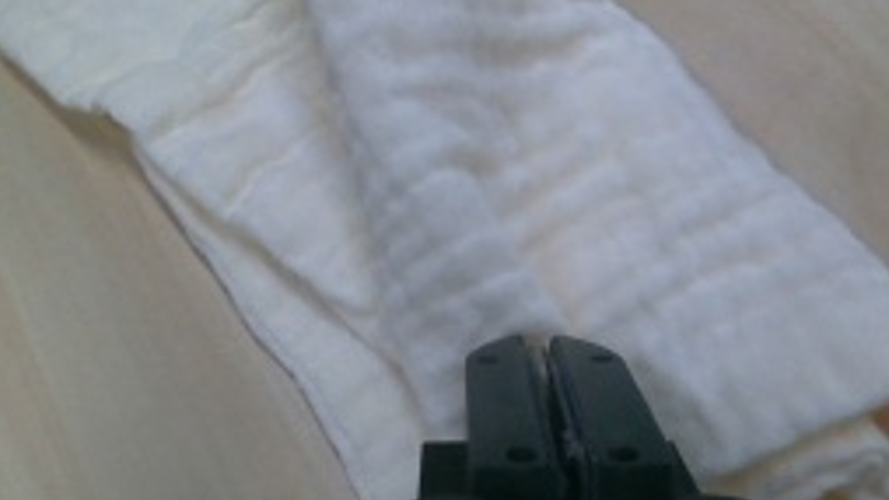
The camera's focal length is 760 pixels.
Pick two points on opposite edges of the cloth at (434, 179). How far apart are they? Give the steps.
Actual size ≈ 8.6 cm
Endpoints: (267, 344), (614, 3)
Apparent size = √((614 - 267)² + (344 - 3)²) = 487 px
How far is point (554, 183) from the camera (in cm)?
11.9
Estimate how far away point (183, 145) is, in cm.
14.2
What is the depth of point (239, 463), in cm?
12.2
